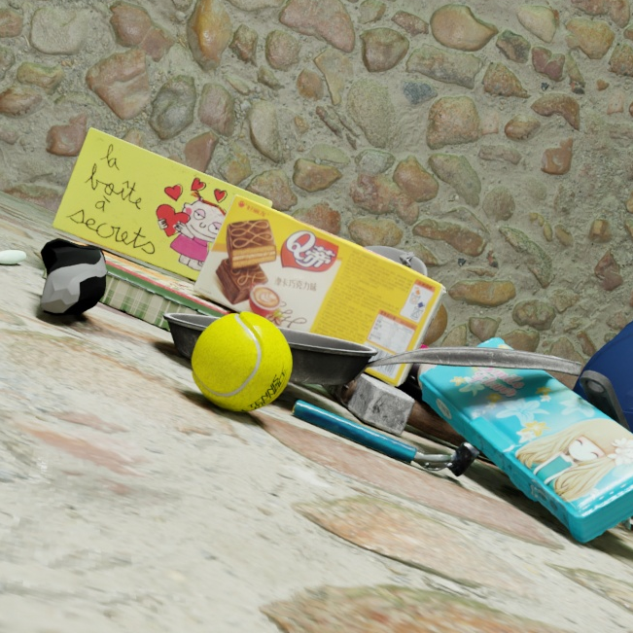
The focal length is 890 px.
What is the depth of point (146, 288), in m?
0.923
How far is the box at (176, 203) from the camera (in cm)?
101.8
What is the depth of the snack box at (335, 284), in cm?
89.8
